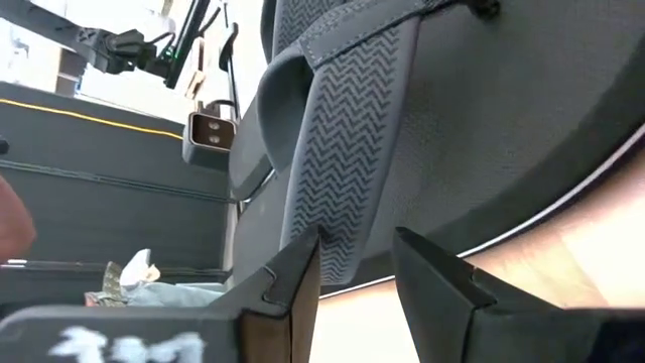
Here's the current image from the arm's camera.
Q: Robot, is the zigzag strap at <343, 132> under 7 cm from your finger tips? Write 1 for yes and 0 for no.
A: 1
